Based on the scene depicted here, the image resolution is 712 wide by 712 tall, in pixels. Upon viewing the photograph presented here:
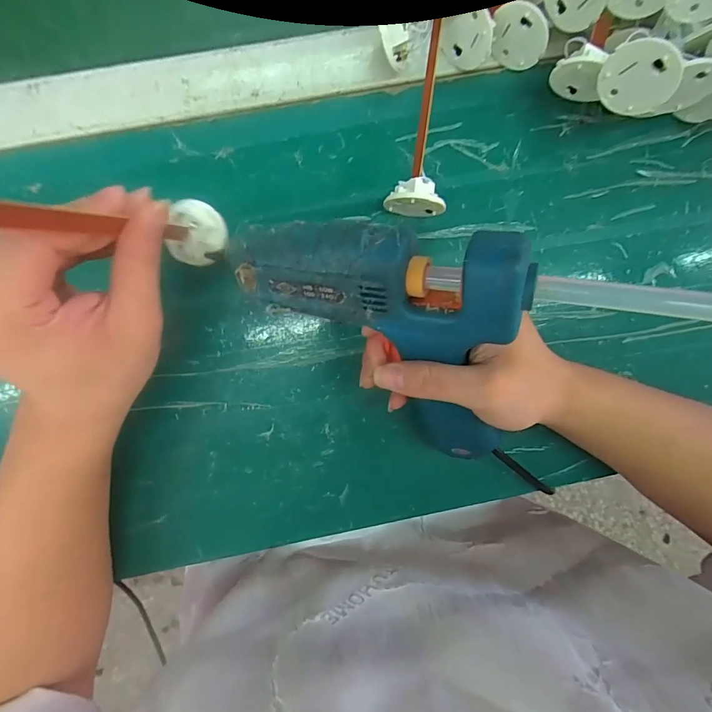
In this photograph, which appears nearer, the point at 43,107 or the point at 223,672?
the point at 223,672

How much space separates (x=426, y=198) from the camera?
0.834 feet

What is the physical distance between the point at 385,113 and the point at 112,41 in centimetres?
18.3

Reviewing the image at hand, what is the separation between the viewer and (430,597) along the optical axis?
0.842 feet

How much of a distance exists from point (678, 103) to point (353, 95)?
0.664 ft

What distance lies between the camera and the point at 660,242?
30.1 cm

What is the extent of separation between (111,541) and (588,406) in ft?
1.050

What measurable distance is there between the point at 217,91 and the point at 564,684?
38.4cm

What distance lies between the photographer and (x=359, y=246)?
0.628 ft

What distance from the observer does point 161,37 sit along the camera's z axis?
10.79 inches

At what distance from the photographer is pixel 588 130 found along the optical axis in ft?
0.964

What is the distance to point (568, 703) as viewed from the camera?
0.594ft

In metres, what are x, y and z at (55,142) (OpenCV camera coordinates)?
(-0.194, -0.138, 0.270)

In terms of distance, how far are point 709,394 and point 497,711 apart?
276mm

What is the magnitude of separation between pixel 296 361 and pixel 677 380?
11.49 inches

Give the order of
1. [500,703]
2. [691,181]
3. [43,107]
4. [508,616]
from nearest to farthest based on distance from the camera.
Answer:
[500,703] → [508,616] → [43,107] → [691,181]

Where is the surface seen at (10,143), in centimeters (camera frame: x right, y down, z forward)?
(-22.1, -13.6, 26.8)

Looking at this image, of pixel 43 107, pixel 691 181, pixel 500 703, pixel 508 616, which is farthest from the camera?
pixel 691 181

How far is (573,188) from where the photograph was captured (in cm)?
29.6

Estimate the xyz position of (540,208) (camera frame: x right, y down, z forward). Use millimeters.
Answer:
(131, -104, 296)

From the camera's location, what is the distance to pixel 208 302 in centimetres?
28.3

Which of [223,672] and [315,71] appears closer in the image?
[223,672]

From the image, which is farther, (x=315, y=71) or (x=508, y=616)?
(x=315, y=71)
